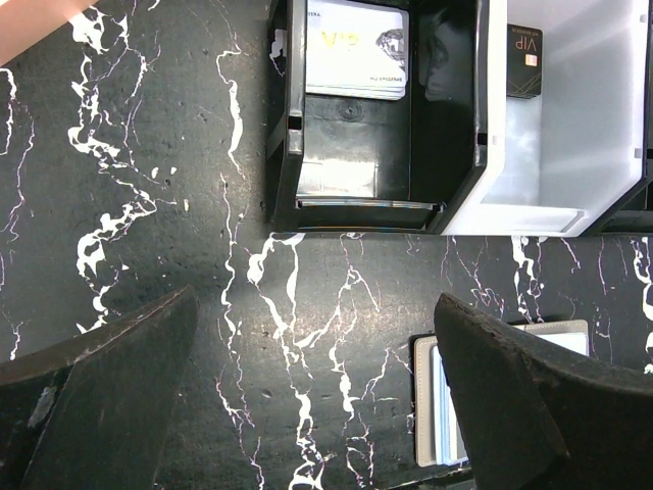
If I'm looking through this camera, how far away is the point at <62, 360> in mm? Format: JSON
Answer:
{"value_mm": 80}
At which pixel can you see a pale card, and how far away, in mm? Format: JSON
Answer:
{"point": [357, 48], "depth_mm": 281}
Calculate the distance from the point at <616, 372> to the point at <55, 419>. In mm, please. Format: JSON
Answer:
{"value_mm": 105}
